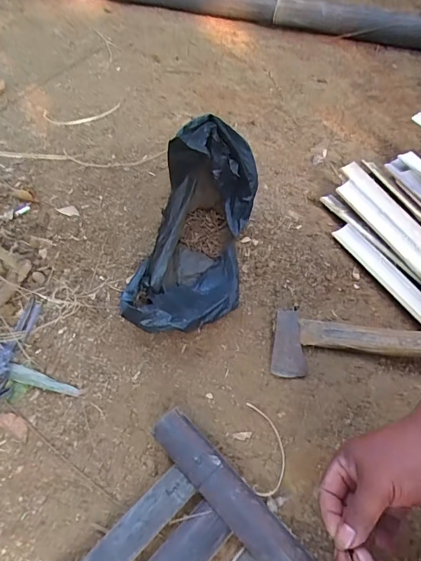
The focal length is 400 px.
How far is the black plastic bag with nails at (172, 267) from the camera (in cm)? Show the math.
Edge pixels: (215, 115), (146, 331)
Real span ≈ 30.2 cm
Span in pixels = sqrt((215 - 146)^2 + (331 - 115)^2) = 227 px
Distance = focal length * real span / span in pixels = 400 * 30.2 / 227 = 53.2 cm
